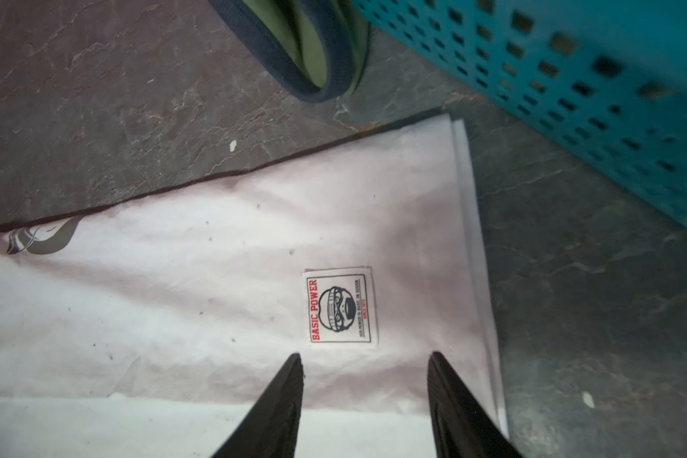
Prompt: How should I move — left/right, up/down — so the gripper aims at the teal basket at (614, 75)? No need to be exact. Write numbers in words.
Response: two inches to the right / four inches up

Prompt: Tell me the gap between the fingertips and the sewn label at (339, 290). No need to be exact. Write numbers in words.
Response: two inches

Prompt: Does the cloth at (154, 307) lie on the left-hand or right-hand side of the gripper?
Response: left

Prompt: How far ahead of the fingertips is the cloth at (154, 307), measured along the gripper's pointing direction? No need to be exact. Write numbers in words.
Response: three inches

